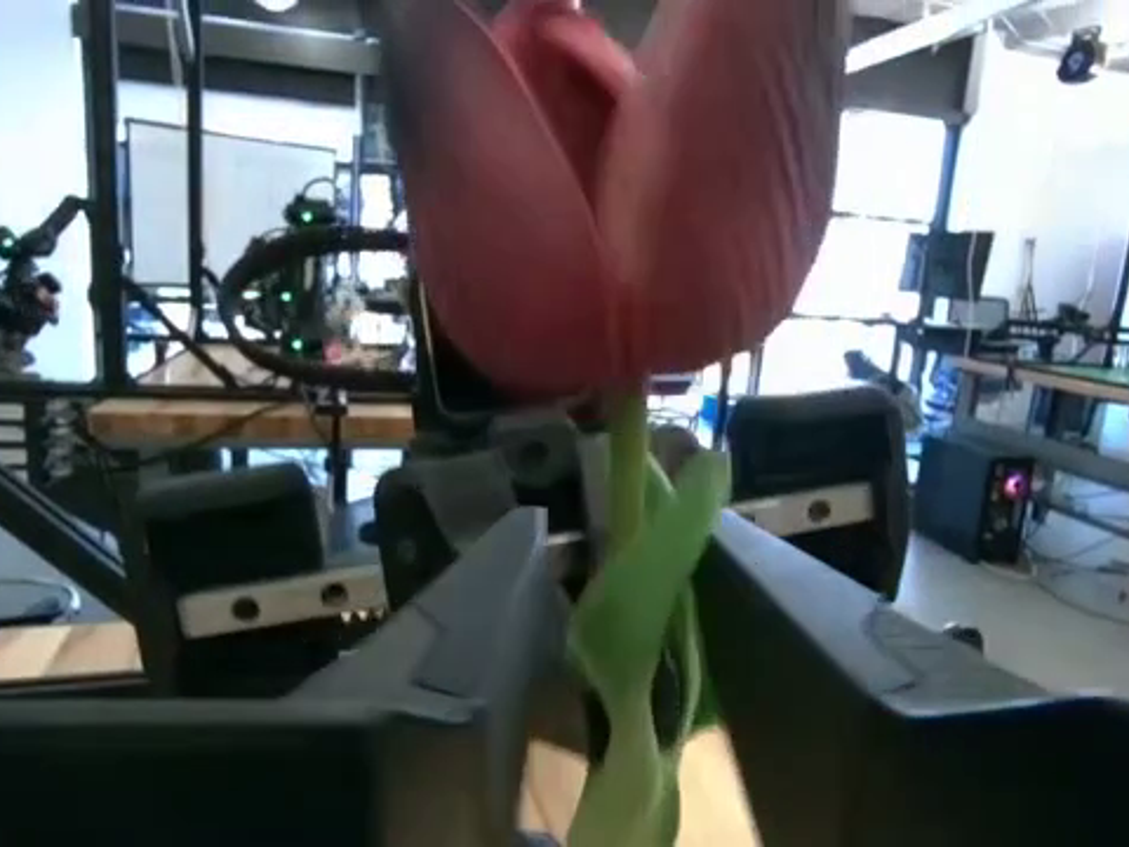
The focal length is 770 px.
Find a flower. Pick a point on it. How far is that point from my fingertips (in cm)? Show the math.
Where the fingertips would meet: pixel (636, 545), depth ≈ 10.9 cm
Flower: pixel (617, 172), depth ≈ 9.4 cm
Forward = object depth - fingertip depth = 9.4 - 10.9 = -1.5 cm
Right of the fingertips ≈ -0.4 cm
Down from the fingertips ≈ -4.8 cm
Distance = √(forward² + right² + down²) = √((-1.5)² + (-0.4)² + (-4.8)²) = 5.0 cm
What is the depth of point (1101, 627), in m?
2.739
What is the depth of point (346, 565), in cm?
17.7
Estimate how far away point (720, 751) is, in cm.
51.4
